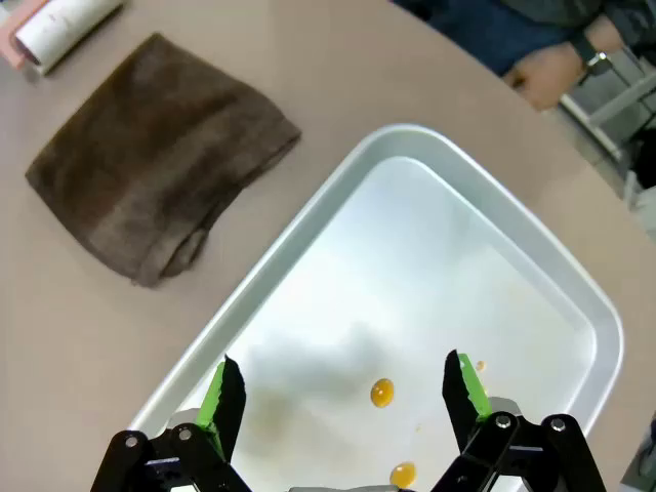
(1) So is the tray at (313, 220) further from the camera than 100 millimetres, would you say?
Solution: Yes.
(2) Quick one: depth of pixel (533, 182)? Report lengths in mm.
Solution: 292 millimetres.
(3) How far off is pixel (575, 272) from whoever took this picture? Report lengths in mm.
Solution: 263 millimetres.
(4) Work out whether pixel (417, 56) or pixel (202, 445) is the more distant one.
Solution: Pixel (417, 56).
